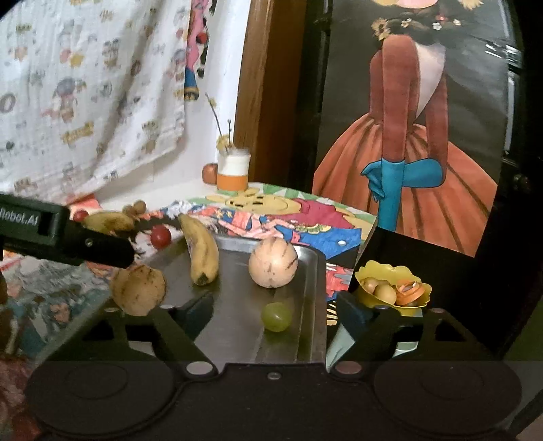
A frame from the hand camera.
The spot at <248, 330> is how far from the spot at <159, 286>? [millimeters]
86
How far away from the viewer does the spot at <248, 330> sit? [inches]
8.2
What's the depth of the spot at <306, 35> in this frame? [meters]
0.679
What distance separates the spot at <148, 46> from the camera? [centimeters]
40.3
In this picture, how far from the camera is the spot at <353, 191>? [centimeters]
78.5
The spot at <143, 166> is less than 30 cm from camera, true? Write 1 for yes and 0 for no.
0
